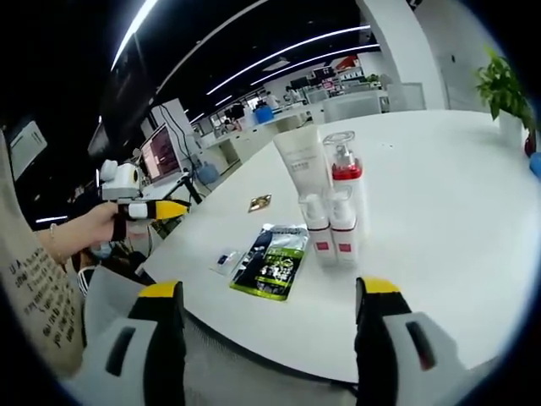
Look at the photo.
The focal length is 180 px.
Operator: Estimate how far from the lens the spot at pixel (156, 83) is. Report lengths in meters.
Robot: 2.580 m.
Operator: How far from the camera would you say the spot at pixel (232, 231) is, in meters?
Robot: 0.427 m.
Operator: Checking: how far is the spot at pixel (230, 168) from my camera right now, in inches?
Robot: 150.3 in.
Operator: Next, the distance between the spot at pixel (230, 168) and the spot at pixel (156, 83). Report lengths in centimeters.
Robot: 266.7 cm.
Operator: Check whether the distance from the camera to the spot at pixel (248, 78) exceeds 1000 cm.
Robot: No.
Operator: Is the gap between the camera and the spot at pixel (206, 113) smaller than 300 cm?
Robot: No.
